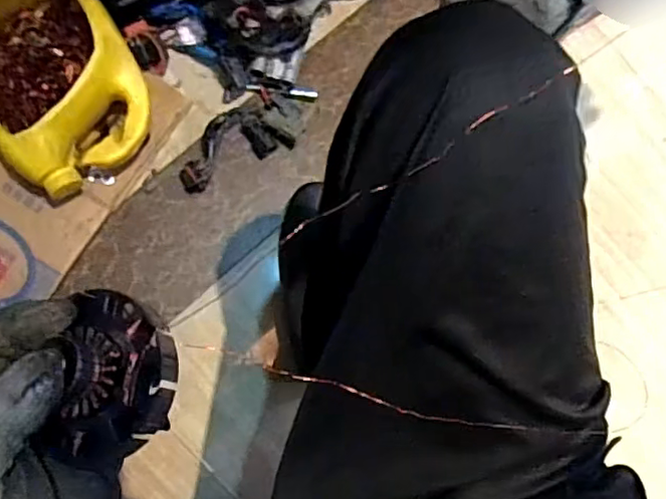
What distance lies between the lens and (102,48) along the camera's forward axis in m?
0.736

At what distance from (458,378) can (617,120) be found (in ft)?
2.201

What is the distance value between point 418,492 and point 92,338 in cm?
23.5

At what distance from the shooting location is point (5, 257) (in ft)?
2.484

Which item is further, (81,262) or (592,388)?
(81,262)

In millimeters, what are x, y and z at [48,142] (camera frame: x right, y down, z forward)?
(-320, -116, 712)

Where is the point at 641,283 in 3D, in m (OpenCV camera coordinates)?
(0.424, 0.051, 0.857)

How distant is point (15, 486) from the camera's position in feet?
0.768

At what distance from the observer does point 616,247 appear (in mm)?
865

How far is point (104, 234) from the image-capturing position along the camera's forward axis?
2.565ft

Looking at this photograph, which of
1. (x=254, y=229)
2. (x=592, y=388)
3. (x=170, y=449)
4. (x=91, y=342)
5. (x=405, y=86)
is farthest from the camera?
(x=254, y=229)

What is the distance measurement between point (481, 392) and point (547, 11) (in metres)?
0.566

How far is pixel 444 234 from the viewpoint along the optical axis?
0.344m

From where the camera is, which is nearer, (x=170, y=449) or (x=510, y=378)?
(x=510, y=378)

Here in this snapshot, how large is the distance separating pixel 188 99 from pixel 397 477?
0.603 m

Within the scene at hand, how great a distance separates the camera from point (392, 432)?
1.320ft

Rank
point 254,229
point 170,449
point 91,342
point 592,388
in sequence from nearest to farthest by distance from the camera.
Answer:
point 91,342 < point 592,388 < point 170,449 < point 254,229

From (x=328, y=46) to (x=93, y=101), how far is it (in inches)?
12.69

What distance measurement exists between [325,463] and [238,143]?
52.2cm

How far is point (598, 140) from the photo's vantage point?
2.904 ft

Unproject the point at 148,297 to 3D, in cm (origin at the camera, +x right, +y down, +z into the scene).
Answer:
(-23.1, 6.3, 76.5)

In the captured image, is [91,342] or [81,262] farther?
[81,262]

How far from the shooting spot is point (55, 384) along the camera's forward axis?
23.8 cm
